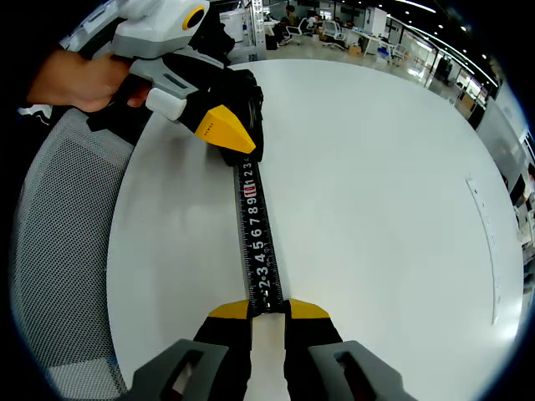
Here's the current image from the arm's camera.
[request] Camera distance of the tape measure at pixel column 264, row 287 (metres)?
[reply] 0.112
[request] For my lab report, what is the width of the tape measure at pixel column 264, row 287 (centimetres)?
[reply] 2.3
